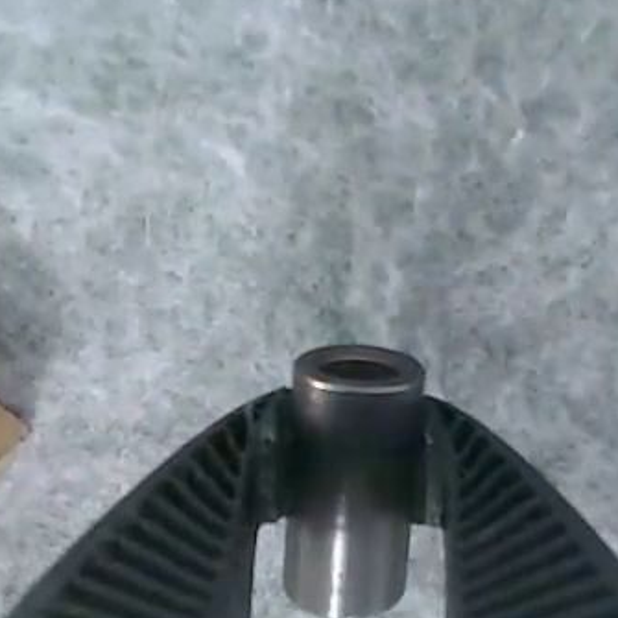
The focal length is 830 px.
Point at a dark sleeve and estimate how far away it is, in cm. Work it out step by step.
Pixel: (355, 480)
Edges: (342, 616), (373, 347)
Size in pixels = sqrt((373 - 342)^2 + (616 - 347)^2) = 271 px
True size ≈ 3.9 cm
Distance = focal length * true size / size in pixels = 830 * 3.9 / 271 = 11.9 cm
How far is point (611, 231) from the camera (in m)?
0.131
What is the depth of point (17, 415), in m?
0.151
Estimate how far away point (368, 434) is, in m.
0.113
